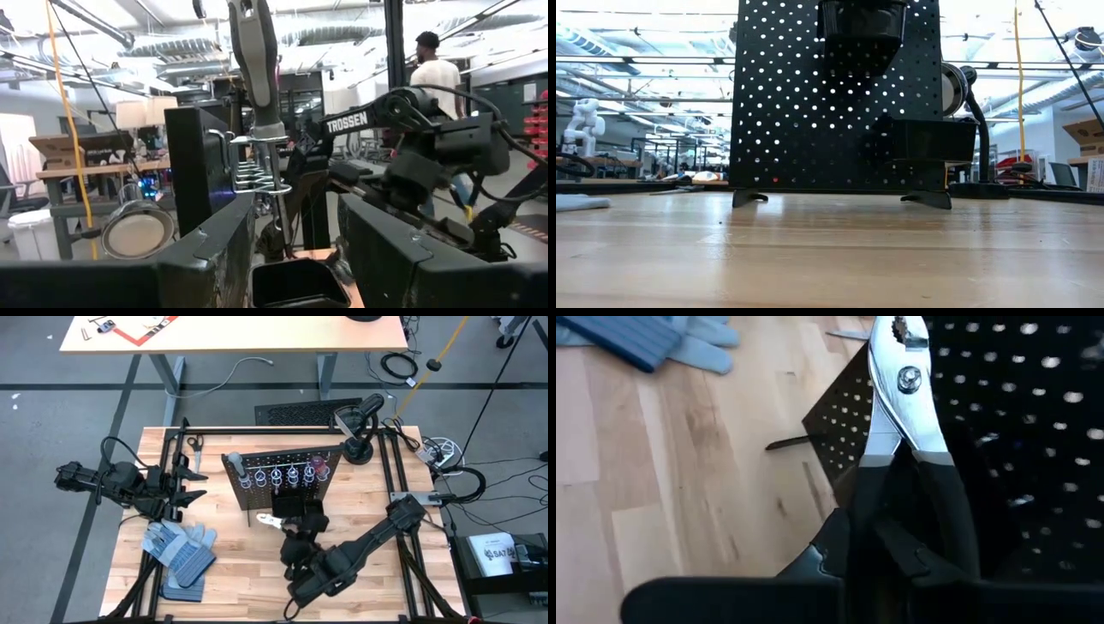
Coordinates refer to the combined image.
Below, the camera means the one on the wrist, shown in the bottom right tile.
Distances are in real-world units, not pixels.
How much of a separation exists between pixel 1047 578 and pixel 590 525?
382 mm

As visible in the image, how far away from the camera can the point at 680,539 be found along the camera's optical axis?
28.7cm

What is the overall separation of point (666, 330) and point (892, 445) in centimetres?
36.7

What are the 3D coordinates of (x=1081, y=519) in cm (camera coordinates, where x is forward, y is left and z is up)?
(17.7, -16.2, -3.1)

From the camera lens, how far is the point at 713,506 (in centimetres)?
31.5

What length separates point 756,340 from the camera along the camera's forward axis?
0.436m

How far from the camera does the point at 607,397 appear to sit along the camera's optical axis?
301 mm

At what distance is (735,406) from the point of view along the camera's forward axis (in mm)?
376

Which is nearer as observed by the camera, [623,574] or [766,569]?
[623,574]

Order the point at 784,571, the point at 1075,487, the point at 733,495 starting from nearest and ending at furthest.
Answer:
1. the point at 784,571
2. the point at 1075,487
3. the point at 733,495

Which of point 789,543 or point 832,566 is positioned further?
point 789,543

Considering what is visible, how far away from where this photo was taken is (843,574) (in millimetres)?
59

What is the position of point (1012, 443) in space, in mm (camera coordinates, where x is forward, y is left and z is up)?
(198, -131, 20)

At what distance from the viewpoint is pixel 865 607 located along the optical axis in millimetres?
83

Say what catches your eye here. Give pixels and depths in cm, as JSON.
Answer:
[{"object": "pliers", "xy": [898, 380], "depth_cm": 9.6}]

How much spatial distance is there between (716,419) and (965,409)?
0.290 meters

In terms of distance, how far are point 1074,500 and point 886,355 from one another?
0.172 metres

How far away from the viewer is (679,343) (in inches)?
13.75
